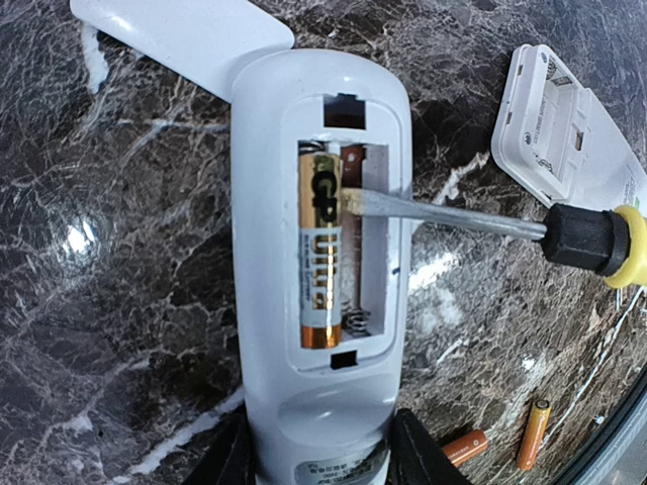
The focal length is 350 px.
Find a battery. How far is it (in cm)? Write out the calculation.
Location: (320, 263)
Opposite edges: (319, 152), (319, 348)
Span in pixels = 348 − 152 = 196 px
Real span ≈ 4.2 cm
Distance from the camera = focal length × real span / span in pixels = 350 × 4.2 / 196 = 7.5 cm
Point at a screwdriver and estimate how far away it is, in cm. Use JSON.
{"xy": [455, 216], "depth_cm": 7.1}
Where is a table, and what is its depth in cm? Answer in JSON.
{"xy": [121, 253], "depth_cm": 7.9}
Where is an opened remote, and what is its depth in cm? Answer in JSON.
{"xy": [315, 111], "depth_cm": 6.8}
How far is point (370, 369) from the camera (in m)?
0.080
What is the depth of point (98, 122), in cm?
7.3
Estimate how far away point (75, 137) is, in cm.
7.1
